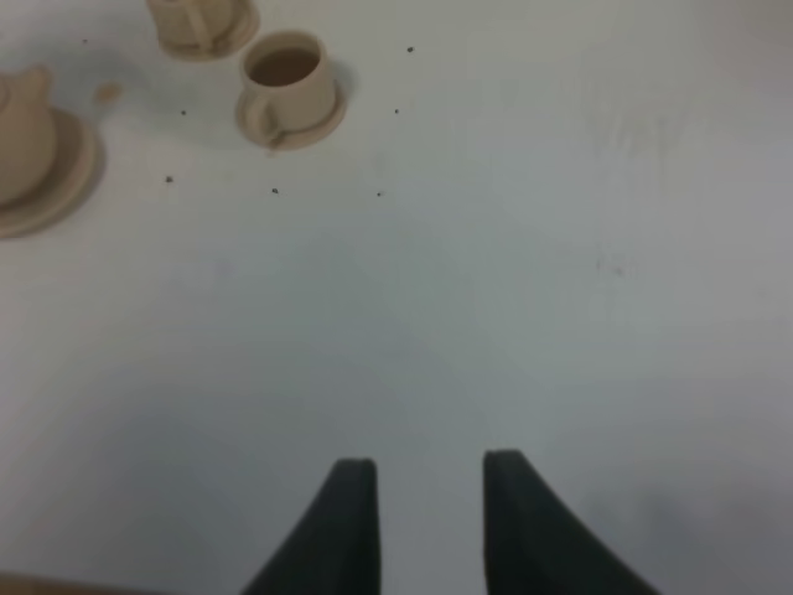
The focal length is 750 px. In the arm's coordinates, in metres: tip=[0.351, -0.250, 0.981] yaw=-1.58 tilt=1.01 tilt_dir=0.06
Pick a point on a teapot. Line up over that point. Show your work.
Teapot: pixel (20, 130)
Going straight down, the gripper lands: below the picture
Gap right in the picture ~ -0.237 m
Gap up in the picture ~ 0.301 m
Picture right, in the arm's axes = (cos(yaw), sin(yaw)) = (cos(-1.58), sin(-1.58)) = (-0.009, -1.000)
Picture up, in the arm's axes = (-sin(yaw), cos(yaw)) = (1.000, -0.009)
Move = gap right * picture right + gap up * picture up = -0.237 * (-0.009, -1.000) + 0.301 * (1.000, -0.009) = (0.303, 0.234) m
Goal = tip + move = (0.351, -0.250) + (0.303, 0.234) = (0.654, -0.016) m
Distance to move = sqrt(0.303**2 + 0.234**2) = 0.383 m
Lined up to begin with (within 0.02 m)? 0.383 >= 0.02, so no
